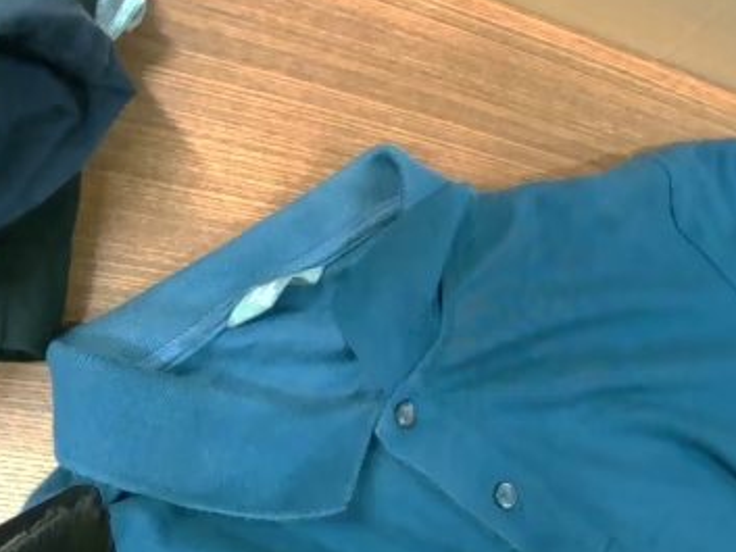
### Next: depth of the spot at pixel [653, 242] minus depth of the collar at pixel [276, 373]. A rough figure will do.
8 centimeters.

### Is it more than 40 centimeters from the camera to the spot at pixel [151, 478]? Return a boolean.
false

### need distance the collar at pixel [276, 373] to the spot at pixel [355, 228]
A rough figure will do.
roughly 7 centimeters

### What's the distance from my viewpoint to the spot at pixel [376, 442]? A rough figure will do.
The depth is 30 centimeters.

